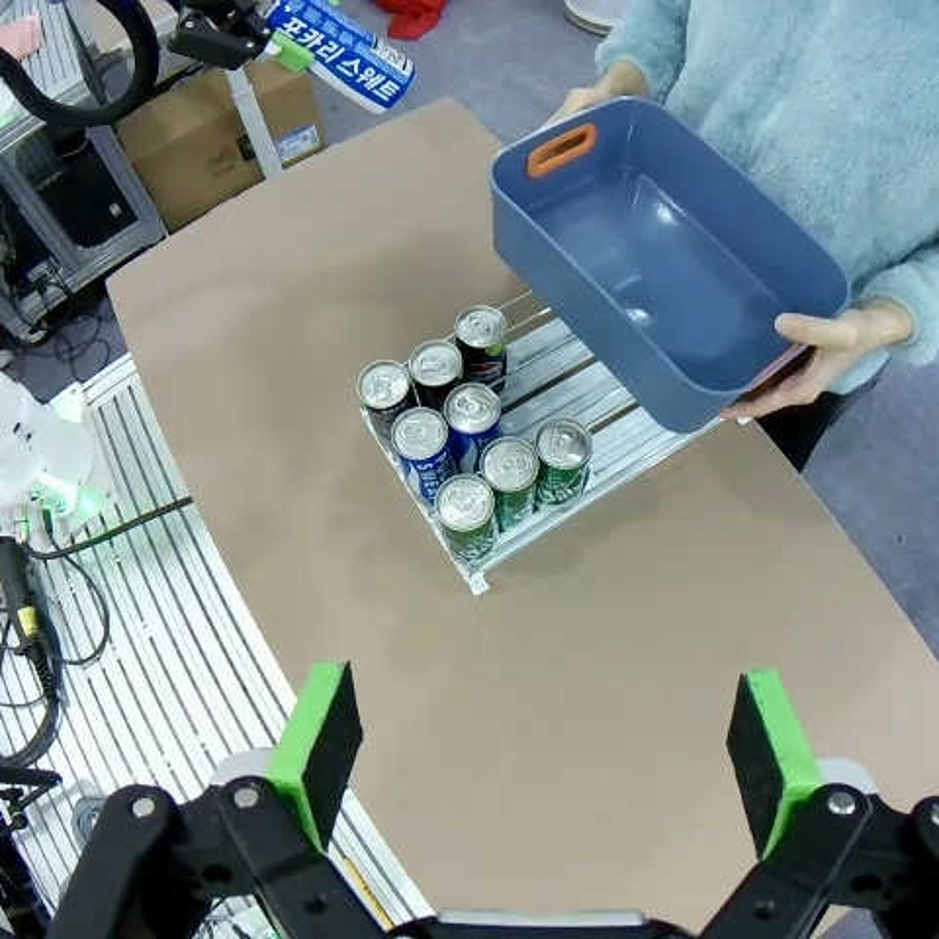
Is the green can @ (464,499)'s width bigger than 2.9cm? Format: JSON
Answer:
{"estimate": true}
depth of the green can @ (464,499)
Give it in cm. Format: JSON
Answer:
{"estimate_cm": 60.7}
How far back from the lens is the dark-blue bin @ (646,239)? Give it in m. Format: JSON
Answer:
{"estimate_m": 0.636}
